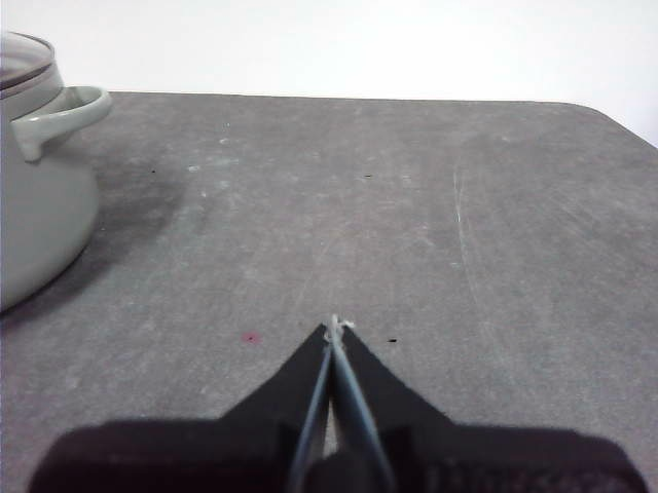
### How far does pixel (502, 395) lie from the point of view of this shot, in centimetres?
25.9 centimetres

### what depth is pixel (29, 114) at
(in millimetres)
264 millimetres

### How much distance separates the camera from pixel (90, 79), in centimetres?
70.7 centimetres

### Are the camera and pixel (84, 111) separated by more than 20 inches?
No

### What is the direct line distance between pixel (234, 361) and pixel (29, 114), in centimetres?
18.4 centimetres

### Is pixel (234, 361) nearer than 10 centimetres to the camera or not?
No

